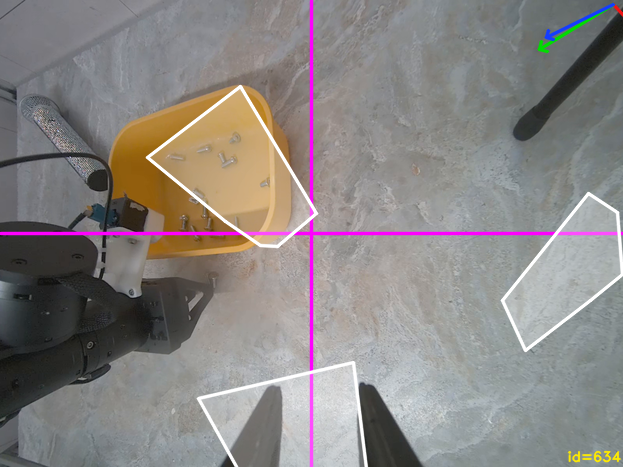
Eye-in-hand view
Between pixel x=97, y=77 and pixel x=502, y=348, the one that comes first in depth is pixel x=502, y=348.
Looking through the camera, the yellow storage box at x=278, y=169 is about 28.4 cm away.
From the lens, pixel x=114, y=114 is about 47.0 cm away.
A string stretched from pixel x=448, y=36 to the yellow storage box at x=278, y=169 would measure 21.5 cm.
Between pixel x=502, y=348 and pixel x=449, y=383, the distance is 5.9 cm.
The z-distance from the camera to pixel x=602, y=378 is 20.8 cm.
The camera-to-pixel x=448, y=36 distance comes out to 27.3 cm.
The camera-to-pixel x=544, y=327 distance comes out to 22.6 cm.
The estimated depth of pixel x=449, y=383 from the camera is 25.1 cm.
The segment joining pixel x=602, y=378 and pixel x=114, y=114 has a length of 70.8 cm.
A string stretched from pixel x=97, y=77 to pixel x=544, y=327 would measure 73.3 cm.
